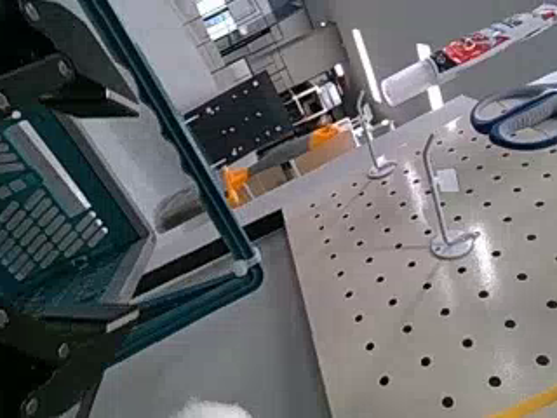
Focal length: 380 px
how far away is the spot at [434, 298] from the camera in this shot
(1) 7.4 centimeters (2) 3.9 centimeters (3) 14.1 centimeters (4) 26.9 centimeters
=> (4) 26.9 centimeters
What's the spatial distance between the spot at [305, 331] and the spot at [434, 298]?
(1) 6.1 centimeters (2) 26.5 centimeters (3) 12.7 centimeters (4) 2.9 centimeters
=> (3) 12.7 centimeters
the depth at the spot at [483, 110]?
(1) 13.0 centimeters (2) 56.1 centimeters (3) 27.0 centimeters
=> (3) 27.0 centimeters
Could you check if the spot at [516, 155] is closer to the camera than 15 centimeters?
(1) No (2) Yes
=> (1) No
I want the depth gap: how far behind the spot at [530, 119] is the spot at [105, 265]?
(1) 10.4 centimeters (2) 4.8 centimeters
=> (1) 10.4 centimeters
Checking: how far is the spot at [305, 331] from my camera right now?
(1) 34.6 centimeters (2) 16.5 centimeters (3) 7.8 centimeters
=> (1) 34.6 centimeters
